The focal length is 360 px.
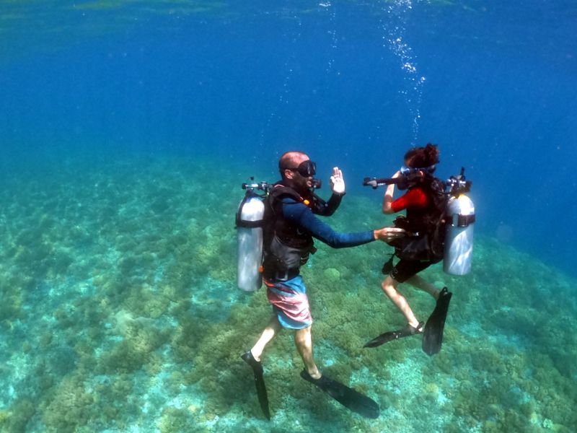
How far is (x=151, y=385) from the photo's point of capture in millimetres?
6738

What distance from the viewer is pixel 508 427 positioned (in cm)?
646

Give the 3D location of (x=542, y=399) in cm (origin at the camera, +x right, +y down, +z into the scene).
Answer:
(513, 369, 732)

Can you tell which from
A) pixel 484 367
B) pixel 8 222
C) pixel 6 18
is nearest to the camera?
pixel 484 367

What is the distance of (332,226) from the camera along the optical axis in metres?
14.1

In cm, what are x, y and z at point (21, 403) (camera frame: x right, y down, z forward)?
(-490, 343, 666)

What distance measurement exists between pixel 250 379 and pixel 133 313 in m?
3.57

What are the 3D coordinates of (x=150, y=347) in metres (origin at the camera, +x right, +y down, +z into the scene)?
(-2.84, 2.69, 7.44)

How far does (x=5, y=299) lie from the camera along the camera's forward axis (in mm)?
9594

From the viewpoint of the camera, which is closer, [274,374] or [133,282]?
[274,374]

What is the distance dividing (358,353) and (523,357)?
4.18m

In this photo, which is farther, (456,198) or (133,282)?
(133,282)

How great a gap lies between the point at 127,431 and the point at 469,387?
250 inches

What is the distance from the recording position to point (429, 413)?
21.4 ft

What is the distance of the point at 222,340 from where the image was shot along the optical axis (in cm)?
734

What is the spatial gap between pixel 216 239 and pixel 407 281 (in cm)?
741

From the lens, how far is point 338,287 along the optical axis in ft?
30.7

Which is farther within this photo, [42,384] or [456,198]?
[42,384]

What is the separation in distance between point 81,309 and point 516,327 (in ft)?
37.2

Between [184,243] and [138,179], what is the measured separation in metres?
9.08

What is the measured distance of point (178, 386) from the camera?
6648mm

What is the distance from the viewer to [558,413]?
711 cm

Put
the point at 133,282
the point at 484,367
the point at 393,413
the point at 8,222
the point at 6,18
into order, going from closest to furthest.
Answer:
1. the point at 393,413
2. the point at 484,367
3. the point at 133,282
4. the point at 8,222
5. the point at 6,18
